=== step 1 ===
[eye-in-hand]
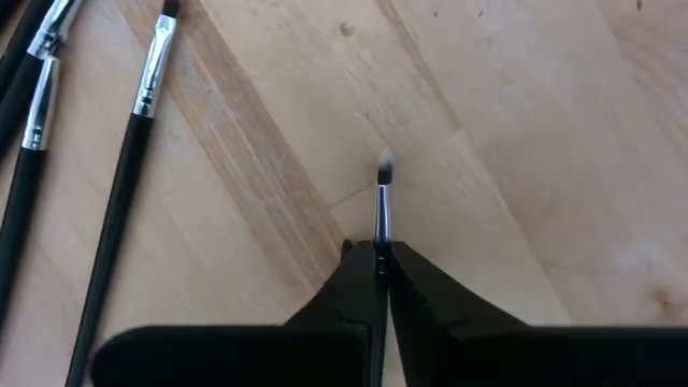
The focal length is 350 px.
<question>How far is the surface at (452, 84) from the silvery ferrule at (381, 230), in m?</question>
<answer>0.038</answer>
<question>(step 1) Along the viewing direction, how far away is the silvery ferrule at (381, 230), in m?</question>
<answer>0.086</answer>
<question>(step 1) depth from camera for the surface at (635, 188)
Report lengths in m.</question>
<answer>0.082</answer>
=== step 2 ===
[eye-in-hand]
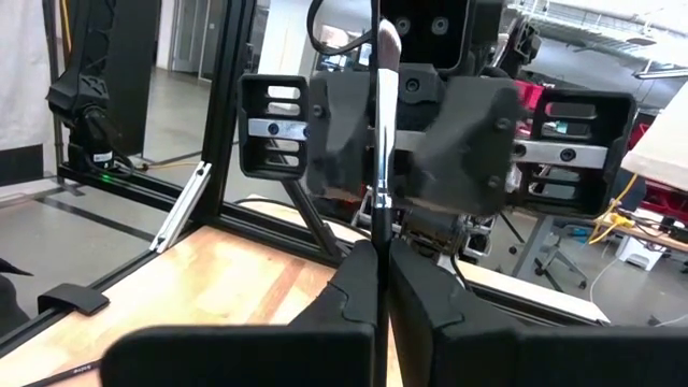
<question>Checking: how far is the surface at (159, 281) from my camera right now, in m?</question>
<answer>0.421</answer>
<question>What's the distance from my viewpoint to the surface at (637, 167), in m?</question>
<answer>0.290</answer>
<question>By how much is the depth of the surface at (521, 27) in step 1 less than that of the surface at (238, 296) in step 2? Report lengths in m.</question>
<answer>0.358</answer>
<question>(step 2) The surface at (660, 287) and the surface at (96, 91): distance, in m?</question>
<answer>4.326</answer>
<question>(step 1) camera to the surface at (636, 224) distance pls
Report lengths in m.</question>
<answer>0.083</answer>
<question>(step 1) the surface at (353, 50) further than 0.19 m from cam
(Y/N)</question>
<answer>N</answer>
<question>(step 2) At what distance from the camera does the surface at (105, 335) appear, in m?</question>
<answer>0.332</answer>
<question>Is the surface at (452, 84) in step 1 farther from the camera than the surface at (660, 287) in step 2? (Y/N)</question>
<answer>N</answer>
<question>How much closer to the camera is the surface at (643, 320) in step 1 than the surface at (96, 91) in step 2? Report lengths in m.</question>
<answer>0.476</answer>
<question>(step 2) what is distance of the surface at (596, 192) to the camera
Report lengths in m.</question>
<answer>0.142</answer>
